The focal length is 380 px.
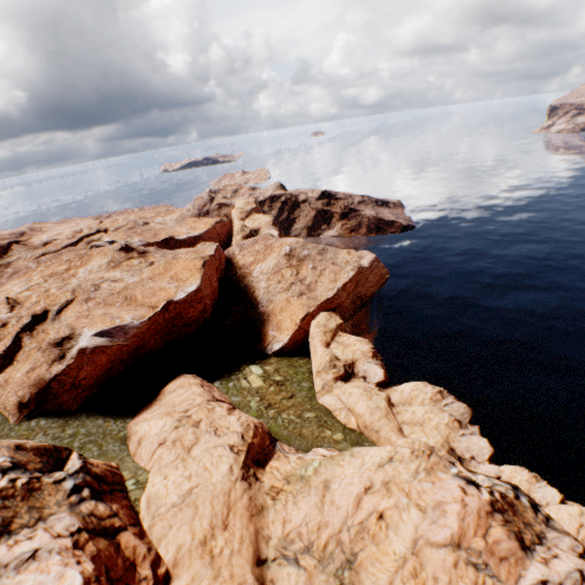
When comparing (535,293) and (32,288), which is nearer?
(32,288)

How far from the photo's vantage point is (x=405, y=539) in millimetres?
19008

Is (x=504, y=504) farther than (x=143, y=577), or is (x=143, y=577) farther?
(x=504, y=504)

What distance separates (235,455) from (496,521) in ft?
51.5

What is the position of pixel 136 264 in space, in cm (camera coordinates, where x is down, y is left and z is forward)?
(-422, 2421, 5730)

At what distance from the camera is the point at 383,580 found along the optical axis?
18.1m

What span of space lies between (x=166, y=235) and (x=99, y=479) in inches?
2207

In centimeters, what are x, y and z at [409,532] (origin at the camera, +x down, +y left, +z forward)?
(1252, -604, 1914)

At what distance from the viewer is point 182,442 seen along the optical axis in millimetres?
26554

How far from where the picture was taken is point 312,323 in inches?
1833

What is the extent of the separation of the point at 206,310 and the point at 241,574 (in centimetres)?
3411

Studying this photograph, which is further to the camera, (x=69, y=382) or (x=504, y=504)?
(x=69, y=382)

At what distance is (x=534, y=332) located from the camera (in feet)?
160

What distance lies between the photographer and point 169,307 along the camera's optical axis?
138 feet

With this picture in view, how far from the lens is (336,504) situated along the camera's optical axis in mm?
21453

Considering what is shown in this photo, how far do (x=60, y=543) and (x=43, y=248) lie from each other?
73741 mm

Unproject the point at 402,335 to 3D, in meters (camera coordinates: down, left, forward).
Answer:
(5.85, -14.37, 50.97)

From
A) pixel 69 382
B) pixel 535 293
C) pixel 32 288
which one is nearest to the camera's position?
pixel 69 382

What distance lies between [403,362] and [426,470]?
24852 millimetres

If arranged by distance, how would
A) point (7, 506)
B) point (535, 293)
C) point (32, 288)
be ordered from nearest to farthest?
1. point (7, 506)
2. point (32, 288)
3. point (535, 293)

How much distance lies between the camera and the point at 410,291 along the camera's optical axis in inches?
2435

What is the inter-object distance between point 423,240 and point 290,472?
218 ft

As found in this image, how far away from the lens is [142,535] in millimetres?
19682
